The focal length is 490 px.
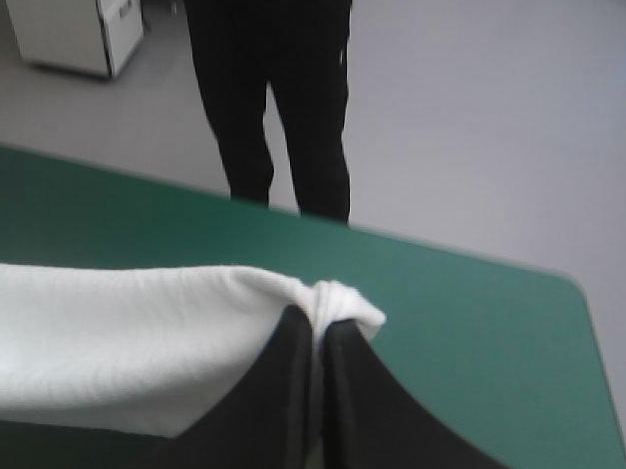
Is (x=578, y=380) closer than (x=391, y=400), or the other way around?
(x=391, y=400)

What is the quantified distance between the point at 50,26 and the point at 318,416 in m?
2.436

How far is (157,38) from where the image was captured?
250.7cm

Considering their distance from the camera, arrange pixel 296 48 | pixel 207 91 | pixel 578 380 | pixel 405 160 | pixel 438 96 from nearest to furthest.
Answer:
pixel 578 380, pixel 296 48, pixel 207 91, pixel 405 160, pixel 438 96

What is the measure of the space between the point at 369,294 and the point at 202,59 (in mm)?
710

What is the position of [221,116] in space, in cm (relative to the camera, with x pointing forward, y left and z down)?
(119.1, 22.3, -29.0)

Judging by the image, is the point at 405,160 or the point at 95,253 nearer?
the point at 95,253

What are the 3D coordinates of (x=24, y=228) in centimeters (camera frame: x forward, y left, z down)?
(61.5, 35.8, -0.8)

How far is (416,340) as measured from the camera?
0.602m

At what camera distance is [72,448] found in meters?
0.472

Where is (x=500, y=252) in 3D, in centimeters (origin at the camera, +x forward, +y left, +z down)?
(181.8, -68.6, 6.5)

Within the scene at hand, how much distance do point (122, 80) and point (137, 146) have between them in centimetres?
48.9

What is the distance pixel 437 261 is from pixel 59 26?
207.4 centimetres

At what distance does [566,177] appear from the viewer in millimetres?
2169

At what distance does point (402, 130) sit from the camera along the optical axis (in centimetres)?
222.5

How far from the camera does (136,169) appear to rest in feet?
6.128

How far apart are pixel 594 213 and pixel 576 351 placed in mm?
1650

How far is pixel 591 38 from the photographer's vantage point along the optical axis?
3.120 m

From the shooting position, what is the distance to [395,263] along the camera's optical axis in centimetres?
67.4

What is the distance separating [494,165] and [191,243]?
5.935 ft

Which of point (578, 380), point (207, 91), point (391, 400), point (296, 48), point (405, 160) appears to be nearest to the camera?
point (391, 400)

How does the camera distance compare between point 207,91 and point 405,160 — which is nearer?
point 207,91

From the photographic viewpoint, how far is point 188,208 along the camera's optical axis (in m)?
0.677
